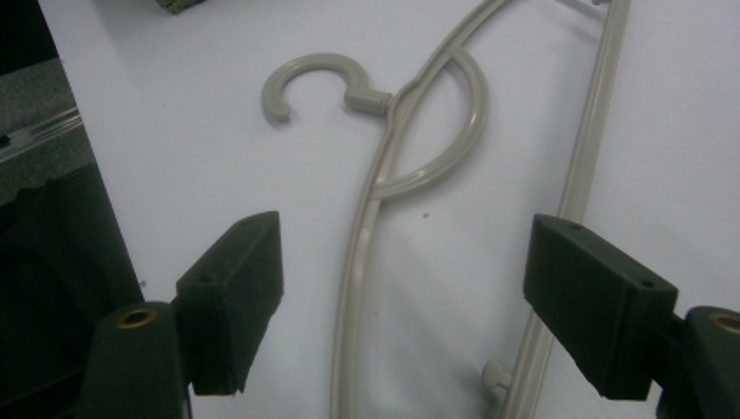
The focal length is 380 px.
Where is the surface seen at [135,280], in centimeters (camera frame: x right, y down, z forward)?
(-11.5, 3.5, 18.6)

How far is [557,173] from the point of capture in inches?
7.71

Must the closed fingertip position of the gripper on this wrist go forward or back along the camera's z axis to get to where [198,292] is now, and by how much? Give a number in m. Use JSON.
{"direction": "back", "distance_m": 0.046}

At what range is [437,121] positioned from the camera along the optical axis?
218 millimetres

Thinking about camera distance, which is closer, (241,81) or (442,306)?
(442,306)

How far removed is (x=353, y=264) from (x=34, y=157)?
131.4 cm

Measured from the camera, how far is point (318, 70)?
0.805ft

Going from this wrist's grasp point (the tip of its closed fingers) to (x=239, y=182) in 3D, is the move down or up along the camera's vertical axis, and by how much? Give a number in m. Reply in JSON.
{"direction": "up", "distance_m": 0.021}

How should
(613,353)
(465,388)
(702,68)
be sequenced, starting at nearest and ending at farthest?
1. (613,353)
2. (465,388)
3. (702,68)

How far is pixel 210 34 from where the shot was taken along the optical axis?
270 millimetres

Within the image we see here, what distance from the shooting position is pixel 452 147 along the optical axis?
20.1 cm

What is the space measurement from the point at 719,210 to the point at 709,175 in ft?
0.066

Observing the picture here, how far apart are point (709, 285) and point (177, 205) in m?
0.256

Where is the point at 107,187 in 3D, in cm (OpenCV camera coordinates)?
(-14.6, -1.2, 21.0)

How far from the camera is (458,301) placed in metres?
0.168

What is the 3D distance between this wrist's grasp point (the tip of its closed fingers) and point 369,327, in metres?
0.070

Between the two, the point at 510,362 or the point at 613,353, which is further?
the point at 510,362

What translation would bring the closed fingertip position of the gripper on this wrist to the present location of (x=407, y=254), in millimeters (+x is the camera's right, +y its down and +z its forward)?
(9, 15, 68)

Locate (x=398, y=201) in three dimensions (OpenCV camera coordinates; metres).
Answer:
(0.015, -0.004, 0.194)

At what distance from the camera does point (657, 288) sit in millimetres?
66

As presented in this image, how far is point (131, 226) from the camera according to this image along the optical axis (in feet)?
0.650

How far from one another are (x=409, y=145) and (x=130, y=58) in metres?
0.209

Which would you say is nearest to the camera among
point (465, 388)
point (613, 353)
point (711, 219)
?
point (613, 353)

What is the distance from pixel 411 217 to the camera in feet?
0.621

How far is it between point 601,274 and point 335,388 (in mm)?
111

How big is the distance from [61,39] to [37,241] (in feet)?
0.489

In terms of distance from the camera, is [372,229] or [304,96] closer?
[372,229]
